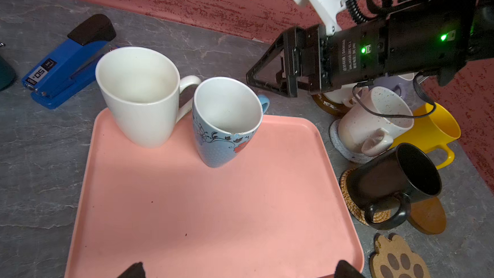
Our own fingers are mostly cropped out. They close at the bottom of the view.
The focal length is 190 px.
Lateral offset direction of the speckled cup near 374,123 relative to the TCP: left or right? Right
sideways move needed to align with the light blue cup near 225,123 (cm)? Left 1.7cm
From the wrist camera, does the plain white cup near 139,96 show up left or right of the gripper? Left
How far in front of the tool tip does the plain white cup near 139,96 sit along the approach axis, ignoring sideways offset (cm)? 21.4cm
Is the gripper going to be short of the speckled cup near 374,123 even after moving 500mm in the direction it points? No
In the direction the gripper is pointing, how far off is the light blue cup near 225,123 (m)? 0.211m
